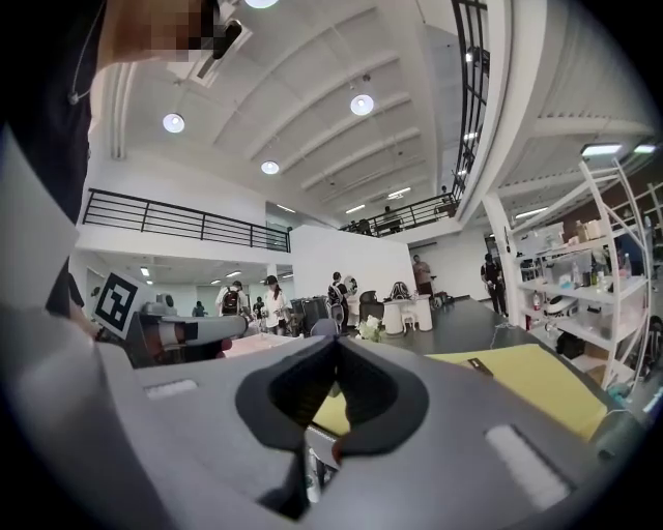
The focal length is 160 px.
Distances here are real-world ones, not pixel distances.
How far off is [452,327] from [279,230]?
590.9 centimetres

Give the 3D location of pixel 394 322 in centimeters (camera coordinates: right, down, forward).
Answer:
(130.1, 138.6, 319.8)

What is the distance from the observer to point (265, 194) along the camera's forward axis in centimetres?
498.3

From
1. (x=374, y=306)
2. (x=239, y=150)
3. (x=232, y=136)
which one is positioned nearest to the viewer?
(x=374, y=306)

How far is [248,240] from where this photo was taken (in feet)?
14.05

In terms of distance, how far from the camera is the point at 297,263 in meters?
5.09

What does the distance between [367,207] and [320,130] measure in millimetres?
3967

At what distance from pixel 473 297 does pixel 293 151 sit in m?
7.79

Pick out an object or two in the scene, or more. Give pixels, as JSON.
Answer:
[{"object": "yellow table", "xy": [534, 381]}]

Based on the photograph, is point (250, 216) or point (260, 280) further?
point (260, 280)

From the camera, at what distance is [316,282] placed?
15.107 feet

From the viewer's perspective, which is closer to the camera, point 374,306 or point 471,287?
point 374,306

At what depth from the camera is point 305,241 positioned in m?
5.09

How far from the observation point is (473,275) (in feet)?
13.96

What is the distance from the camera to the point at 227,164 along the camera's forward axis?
3.94 meters

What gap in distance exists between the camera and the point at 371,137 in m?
4.24

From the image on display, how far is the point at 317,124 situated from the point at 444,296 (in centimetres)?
678.4

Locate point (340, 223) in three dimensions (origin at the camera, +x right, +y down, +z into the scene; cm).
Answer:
(23.6, -172.8, 720.0)
